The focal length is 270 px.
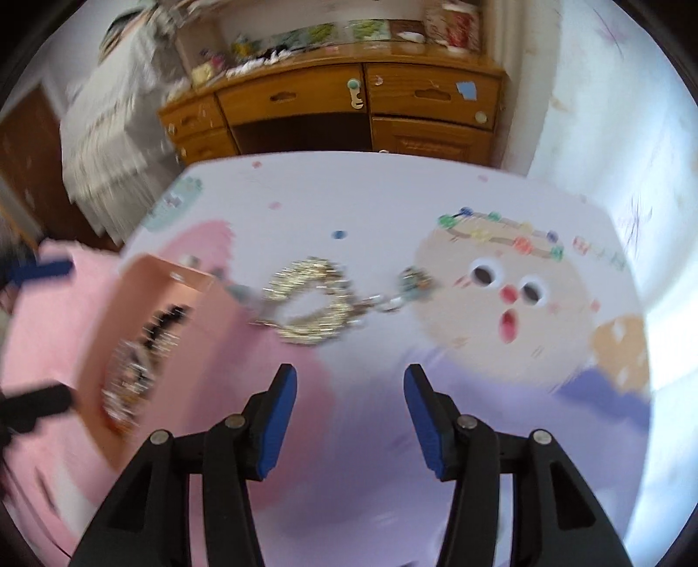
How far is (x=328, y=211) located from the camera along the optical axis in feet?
0.821

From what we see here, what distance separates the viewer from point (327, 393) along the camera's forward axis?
16.8 centimetres

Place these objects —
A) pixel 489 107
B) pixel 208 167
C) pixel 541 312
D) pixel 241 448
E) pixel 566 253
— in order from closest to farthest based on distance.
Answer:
1. pixel 241 448
2. pixel 541 312
3. pixel 566 253
4. pixel 208 167
5. pixel 489 107

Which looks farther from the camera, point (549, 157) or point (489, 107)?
point (489, 107)

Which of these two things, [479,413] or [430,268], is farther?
[430,268]

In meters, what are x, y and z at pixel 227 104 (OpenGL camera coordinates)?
(-0.396, 0.630, -0.618)

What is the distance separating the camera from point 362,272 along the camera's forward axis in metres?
0.210

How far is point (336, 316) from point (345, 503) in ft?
0.422

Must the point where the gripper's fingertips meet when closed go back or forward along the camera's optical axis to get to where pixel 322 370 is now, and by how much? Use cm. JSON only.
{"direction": "forward", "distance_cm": 4.7}

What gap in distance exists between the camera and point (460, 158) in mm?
621

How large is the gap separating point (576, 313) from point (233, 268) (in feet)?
1.016

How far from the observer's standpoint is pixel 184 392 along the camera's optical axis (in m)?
0.162

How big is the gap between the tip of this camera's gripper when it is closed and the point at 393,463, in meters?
0.069

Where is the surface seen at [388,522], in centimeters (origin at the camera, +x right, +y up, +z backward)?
(2.4, -13.7, -12.1)

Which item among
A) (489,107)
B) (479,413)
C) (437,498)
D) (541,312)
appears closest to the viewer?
(437,498)

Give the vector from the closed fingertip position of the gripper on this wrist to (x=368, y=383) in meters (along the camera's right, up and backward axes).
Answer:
(0.011, -0.018, -0.039)

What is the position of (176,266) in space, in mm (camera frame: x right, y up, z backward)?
(-141, 28, -183)

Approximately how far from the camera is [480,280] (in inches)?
7.60

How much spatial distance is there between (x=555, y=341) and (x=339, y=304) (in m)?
0.171

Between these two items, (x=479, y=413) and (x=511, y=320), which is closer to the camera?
(x=479, y=413)

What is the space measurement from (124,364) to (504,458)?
0.306m

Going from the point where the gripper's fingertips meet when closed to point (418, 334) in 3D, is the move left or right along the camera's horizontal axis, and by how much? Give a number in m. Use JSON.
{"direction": "right", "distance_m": 0.046}

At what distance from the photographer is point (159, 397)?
138 mm

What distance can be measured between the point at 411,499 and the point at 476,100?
73.8cm

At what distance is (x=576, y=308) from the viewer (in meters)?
0.168

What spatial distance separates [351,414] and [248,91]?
865 millimetres

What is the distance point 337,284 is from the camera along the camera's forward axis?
20.2 cm
